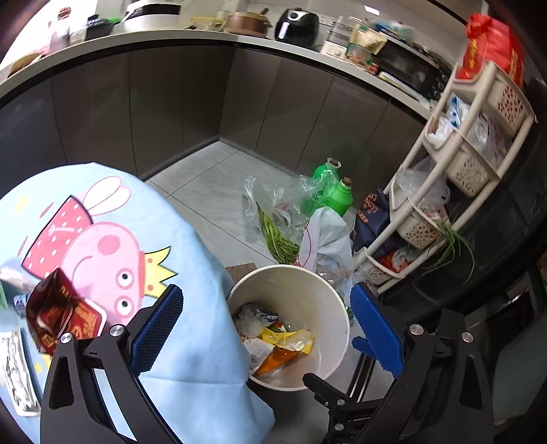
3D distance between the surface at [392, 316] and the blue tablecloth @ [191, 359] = 14.6 centimetres
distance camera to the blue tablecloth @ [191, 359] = 13.6 centimetres
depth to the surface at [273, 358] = 38.7 centimetres
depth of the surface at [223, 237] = 89.3 centimetres
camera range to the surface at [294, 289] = 36.3 centimetres
